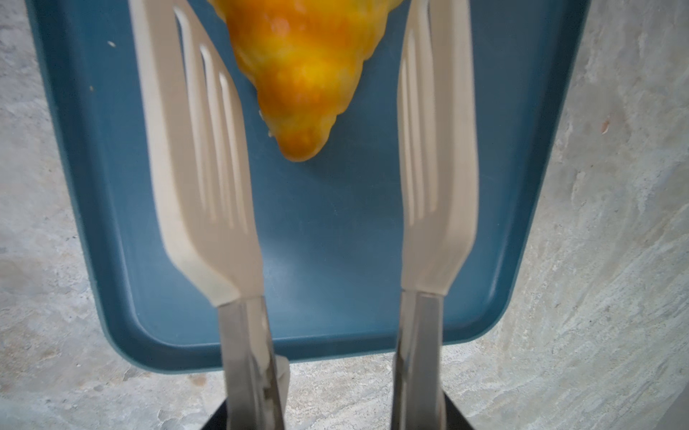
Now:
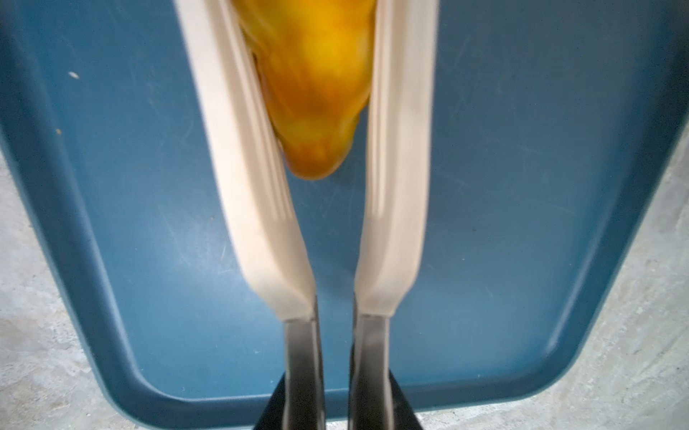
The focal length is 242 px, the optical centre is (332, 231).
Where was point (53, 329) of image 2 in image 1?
[56, 272]
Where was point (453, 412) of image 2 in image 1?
hidden
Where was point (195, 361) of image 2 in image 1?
[189, 305]
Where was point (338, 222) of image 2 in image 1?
[318, 179]
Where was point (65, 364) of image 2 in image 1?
[63, 309]
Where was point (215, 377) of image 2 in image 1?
[207, 322]
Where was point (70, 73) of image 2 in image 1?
[109, 42]
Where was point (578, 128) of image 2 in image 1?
[493, 116]
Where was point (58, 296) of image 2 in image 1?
[69, 239]
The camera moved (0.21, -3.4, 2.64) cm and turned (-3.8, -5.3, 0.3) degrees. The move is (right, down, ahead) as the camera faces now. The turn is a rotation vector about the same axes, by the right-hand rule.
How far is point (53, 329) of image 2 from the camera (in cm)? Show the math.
Match in image 1: (56, 272)
Lens distortion: small, but non-square pixels can throw off triangulation
Depth ≈ 12.3 cm
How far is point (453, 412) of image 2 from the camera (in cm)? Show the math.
Match in image 1: hidden, so can't triangulate
Depth ≈ 17.8 cm
